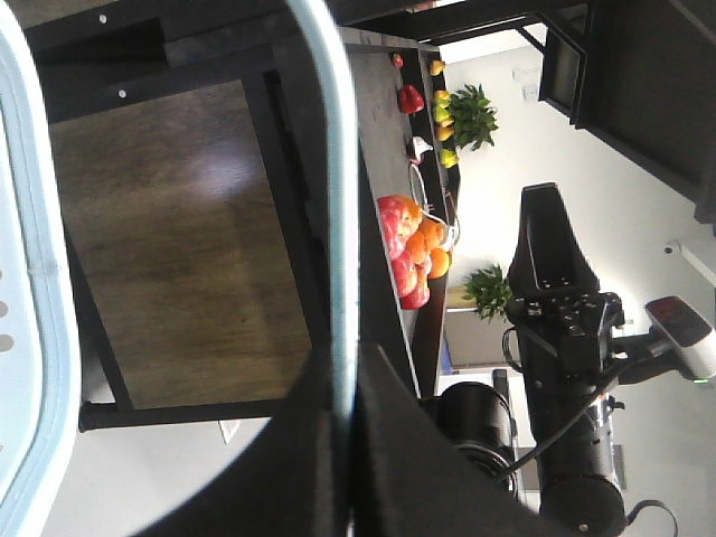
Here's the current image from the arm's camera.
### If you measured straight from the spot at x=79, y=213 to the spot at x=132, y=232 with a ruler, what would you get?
Close to 10.8cm.

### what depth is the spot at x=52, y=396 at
24.2cm or so.

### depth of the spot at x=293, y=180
Looks like 92.0cm.

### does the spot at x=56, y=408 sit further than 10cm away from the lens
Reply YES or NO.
YES

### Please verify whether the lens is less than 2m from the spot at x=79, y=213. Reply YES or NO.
YES

